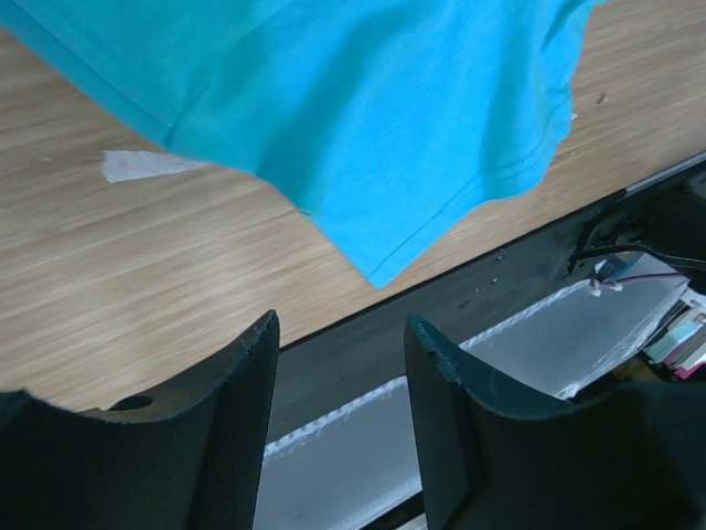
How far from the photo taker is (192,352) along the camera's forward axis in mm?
230

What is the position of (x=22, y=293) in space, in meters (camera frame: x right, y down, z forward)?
(-0.125, 0.010, 0.161)

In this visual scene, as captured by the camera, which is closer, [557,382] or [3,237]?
[3,237]

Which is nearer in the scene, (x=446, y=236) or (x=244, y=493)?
(x=244, y=493)

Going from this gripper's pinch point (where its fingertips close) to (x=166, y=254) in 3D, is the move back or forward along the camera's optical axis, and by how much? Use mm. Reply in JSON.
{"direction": "forward", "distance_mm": 32}

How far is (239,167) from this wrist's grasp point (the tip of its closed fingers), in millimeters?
71

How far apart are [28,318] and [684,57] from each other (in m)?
0.39

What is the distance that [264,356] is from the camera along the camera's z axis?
119mm

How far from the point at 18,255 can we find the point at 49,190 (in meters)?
0.03

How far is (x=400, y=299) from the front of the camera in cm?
29.7

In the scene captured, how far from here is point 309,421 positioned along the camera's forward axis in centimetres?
34.5

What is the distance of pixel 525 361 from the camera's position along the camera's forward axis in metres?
0.53

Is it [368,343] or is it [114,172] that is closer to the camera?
[114,172]

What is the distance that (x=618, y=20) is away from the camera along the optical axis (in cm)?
22.2

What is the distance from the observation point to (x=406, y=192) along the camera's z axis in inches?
8.93

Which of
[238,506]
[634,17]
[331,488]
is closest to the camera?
[238,506]

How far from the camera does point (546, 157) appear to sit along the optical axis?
0.23m

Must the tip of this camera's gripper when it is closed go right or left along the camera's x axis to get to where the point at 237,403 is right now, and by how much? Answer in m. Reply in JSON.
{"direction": "left", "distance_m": 0.021}

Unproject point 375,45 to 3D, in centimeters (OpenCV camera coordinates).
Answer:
(0.8, -8.1, 15.8)

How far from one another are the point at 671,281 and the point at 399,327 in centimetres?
53.7

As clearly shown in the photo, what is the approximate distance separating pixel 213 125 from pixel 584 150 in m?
0.25

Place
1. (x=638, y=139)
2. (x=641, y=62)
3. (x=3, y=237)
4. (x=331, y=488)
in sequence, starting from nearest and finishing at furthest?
(x=3, y=237) → (x=641, y=62) → (x=638, y=139) → (x=331, y=488)

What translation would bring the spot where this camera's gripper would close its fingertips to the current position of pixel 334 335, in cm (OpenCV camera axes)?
(-0.9, 2.6, 13.5)

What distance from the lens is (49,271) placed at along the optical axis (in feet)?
0.53

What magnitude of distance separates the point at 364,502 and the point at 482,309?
1.229ft

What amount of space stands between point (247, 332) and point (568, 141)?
0.24m

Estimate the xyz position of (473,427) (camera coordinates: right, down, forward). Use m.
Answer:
(0.019, 0.026, 0.070)
